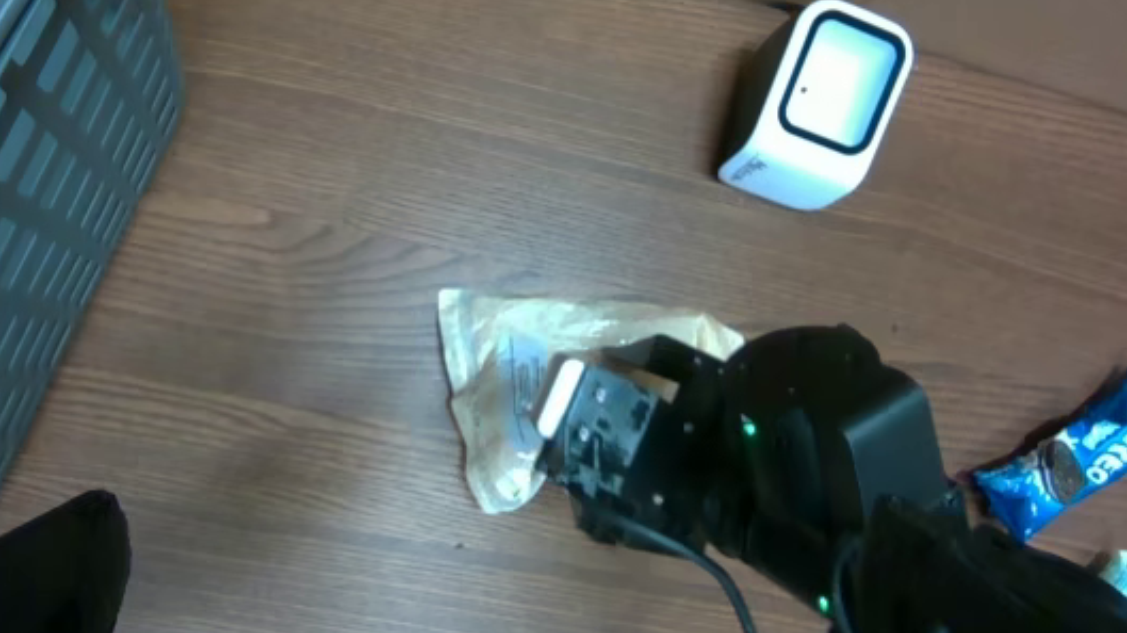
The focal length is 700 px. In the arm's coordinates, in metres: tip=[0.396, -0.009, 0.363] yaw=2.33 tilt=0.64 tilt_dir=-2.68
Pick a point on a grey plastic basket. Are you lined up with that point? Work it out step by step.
Grey plastic basket: at (37, 143)
Where the gripper would land if lowered vertically: (360, 423)
Gap right in the image ≈ -0.133 m
Gap up in the image ≈ 0.111 m
Image right, in the arm's axes = (cos(yaw), sin(yaw)) = (cos(2.33), sin(2.33)) = (-0.688, 0.725)
Image up, in the arm's axes = (-sin(yaw), cos(yaw)) = (-0.725, -0.688)
Move = gap right * image right + gap up * image up = -0.133 * (-0.688, 0.725) + 0.111 * (-0.725, -0.688) = (0.011, -0.173) m
Target = tip + move = (0.396, -0.009) + (0.011, -0.173) = (0.407, -0.182) m
Distance to move = sqrt(0.011^2 + (-0.173)^2) = 0.173 m
Lined up (within 0.02 m)? 0.173 >= 0.02, so no
